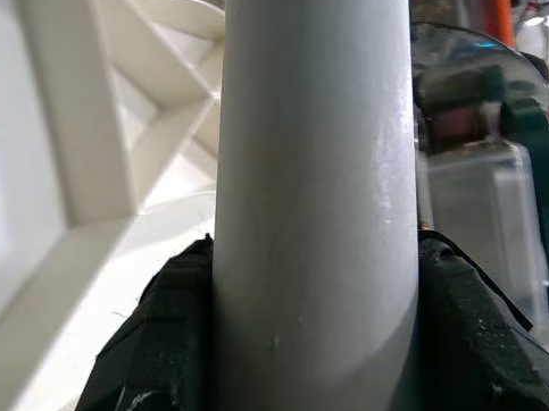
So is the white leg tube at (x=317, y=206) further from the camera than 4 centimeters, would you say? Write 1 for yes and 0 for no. 1
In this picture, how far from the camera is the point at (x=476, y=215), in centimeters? 67.0 centimeters or so.
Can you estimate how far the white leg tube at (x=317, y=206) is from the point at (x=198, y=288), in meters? Close to 0.024 meters.
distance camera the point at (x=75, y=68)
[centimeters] Looks like 17.5 centimeters.
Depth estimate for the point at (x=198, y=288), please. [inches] It's roughly 3.0 inches from the lens.
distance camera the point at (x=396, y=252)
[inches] About 2.8 inches from the camera.
